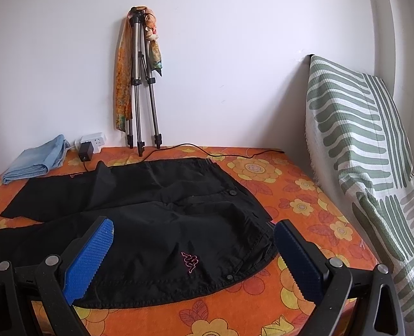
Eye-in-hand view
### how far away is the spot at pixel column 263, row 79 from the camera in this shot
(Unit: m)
approx. 0.634 m

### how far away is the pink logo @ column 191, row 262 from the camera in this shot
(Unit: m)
approx. 0.277 m

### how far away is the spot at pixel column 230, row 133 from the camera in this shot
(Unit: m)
approx. 0.721 m

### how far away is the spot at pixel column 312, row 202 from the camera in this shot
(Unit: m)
approx. 0.451 m

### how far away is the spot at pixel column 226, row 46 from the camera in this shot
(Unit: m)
approx. 0.565 m

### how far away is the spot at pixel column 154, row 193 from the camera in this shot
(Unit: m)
approx. 0.403 m

